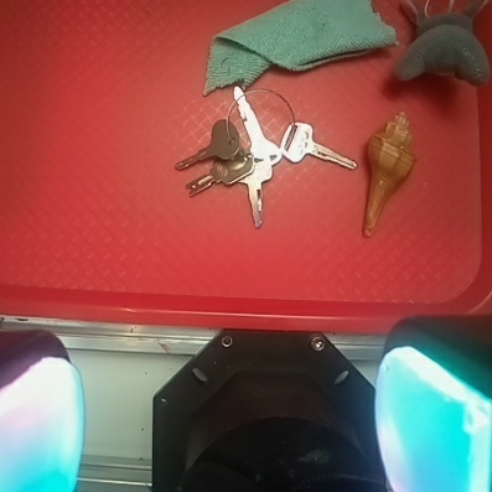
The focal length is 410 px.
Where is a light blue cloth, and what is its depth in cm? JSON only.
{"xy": [305, 32], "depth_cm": 29.3}
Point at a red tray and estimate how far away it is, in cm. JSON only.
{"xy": [63, 125], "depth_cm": 29.4}
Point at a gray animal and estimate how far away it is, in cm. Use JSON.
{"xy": [443, 47], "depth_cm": 25.8}
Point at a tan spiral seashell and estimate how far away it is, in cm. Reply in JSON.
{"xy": [384, 170], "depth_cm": 27.6}
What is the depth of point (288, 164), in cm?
29.1
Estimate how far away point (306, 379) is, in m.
0.238
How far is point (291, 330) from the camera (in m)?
0.269
